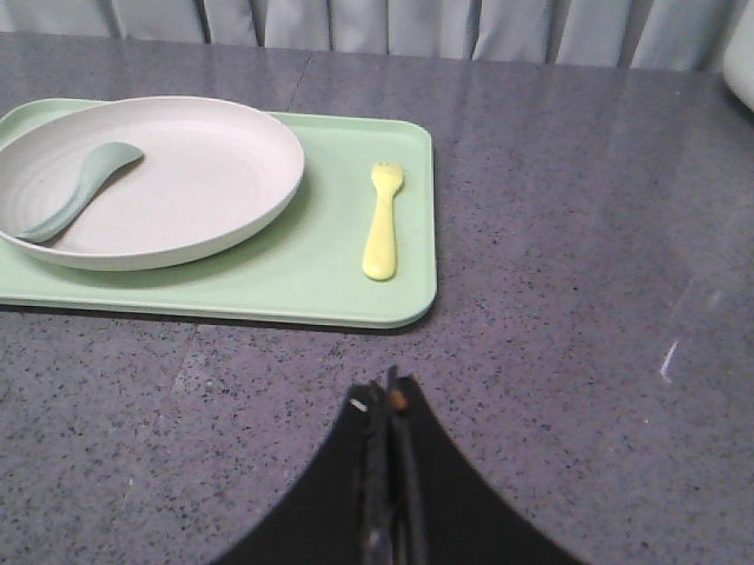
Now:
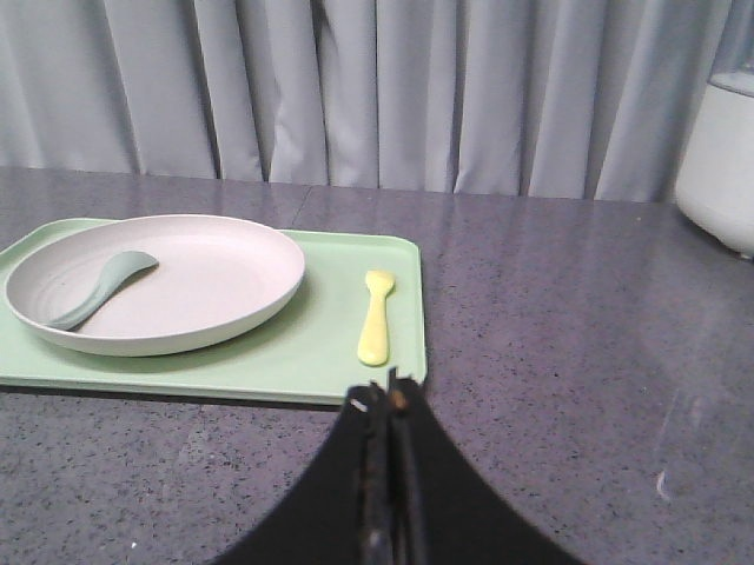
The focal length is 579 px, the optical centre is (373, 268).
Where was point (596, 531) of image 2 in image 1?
[609, 468]
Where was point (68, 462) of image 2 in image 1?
[60, 389]
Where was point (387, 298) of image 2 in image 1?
[394, 198]
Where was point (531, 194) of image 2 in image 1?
[560, 62]
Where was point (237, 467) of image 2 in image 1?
[236, 396]
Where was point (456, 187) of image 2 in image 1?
[475, 53]
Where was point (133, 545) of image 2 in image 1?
[131, 482]
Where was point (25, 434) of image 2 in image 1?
[12, 359]
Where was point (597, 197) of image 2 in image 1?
[634, 64]
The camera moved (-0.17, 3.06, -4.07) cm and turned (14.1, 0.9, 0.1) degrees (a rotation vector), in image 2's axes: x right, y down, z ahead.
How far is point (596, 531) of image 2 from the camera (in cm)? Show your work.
In image 1: (609, 468)
Lens distortion: small
Corrected for the turn = (609, 468) rotated by (-14.1, -0.9, -0.1) degrees = (628, 644)
Shift in y = 644 − 531 = 113 px
Pixels from centre = 644 − 268 = 376 px
Depth = (focal length × move down − pixels from centre × move ahead) / shift = (579 × 3.06 − 376 × (-4.07)) / 113 = (1771.74 − (-1530.32)) / 113 = 3302.06 / 113 = 29.2 cm
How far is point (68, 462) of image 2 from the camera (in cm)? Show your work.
In image 1: (60, 389)
Lens distortion: small
Corrected for the turn = (60, 389) rotated by (-14.1, -0.9, -0.1) degrees = (20, 552)
Shift in y = 552 − 462 = 90 px
Pixels from centre = 552 − 268 = 284 px
Depth = (focal length × move down − pixels from centre × move ahead) / shift = (579 × 3.06 − 284 × (-4.07)) / 90 = (1771.74 − (-1155.88)) / 90 = 2927.62 / 90 = 32.5 cm
